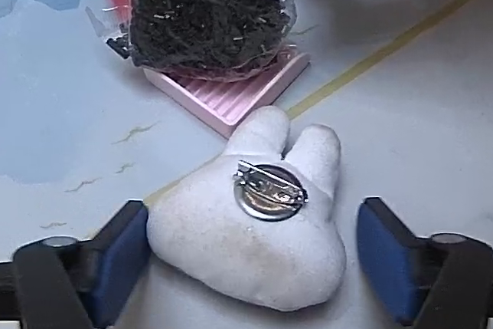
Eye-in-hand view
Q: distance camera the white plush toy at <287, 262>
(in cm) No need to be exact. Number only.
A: 14
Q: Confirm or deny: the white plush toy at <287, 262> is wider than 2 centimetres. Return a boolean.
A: True
